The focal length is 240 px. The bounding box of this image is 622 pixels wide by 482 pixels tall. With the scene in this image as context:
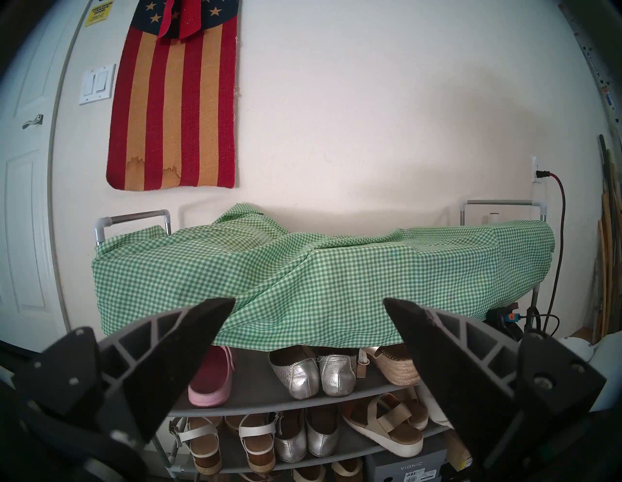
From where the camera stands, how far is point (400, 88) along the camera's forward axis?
26.18 inches

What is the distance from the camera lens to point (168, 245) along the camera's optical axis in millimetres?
317

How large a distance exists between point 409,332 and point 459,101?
35.76 inches

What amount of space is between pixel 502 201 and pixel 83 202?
113.1 cm

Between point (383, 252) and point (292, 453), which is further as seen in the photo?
point (292, 453)

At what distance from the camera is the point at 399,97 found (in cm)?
66.8

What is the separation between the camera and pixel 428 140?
69.6cm

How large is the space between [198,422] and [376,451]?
37.9cm

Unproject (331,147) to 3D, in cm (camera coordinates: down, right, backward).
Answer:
(-25.9, 6.1, -65.3)

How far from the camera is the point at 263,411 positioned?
15.24 inches

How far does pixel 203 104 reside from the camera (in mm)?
582

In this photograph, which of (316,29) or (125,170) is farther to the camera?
(316,29)

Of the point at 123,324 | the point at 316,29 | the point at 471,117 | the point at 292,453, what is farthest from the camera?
the point at 471,117

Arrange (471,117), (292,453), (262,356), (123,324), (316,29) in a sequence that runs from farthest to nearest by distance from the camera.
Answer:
1. (471,117)
2. (316,29)
3. (262,356)
4. (292,453)
5. (123,324)

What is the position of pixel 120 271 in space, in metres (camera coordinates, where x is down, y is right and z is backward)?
(0.042, -0.247, -0.279)

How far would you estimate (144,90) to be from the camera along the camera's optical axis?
0.55 meters

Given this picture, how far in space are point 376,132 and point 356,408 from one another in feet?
2.43

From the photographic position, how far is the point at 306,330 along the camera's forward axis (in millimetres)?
322

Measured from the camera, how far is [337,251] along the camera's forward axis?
33.9 centimetres

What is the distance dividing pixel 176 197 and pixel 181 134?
167 millimetres

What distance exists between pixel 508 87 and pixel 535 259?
77.3 cm

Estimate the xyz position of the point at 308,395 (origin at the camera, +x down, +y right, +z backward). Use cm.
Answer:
(27.6, -0.2, -39.5)

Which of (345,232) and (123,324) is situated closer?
(123,324)
